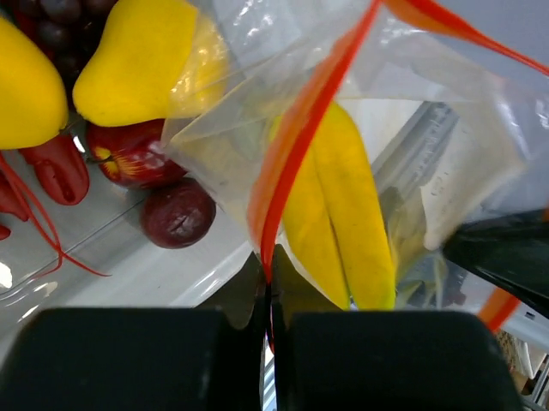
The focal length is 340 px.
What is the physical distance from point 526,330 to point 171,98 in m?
0.39

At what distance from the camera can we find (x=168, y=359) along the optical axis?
3.1cm

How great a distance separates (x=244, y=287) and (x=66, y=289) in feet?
0.85

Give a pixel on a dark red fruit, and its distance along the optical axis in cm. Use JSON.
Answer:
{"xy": [177, 212], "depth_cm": 27.1}

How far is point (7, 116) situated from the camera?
17.8 cm

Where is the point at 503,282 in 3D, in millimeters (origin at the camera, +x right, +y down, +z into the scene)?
(92, 30, 133)

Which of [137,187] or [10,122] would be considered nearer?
[10,122]

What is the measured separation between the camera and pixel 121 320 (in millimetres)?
33

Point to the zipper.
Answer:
(296,145)

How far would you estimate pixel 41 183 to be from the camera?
24.7 centimetres

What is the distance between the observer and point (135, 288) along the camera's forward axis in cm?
31.7

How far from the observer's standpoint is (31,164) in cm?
24.0

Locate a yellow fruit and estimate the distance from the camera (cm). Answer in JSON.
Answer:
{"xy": [142, 56], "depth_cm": 17.5}

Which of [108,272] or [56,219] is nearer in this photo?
[56,219]

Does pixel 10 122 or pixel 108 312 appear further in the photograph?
pixel 10 122

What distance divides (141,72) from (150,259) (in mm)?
194

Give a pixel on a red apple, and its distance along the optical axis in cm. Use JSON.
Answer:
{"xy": [129, 154], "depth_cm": 22.6}

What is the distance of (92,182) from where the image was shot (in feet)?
0.91

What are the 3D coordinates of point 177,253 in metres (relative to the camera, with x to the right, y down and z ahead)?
(-0.099, 0.045, 0.335)

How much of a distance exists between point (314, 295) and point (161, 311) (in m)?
0.06

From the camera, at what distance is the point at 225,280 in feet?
1.23
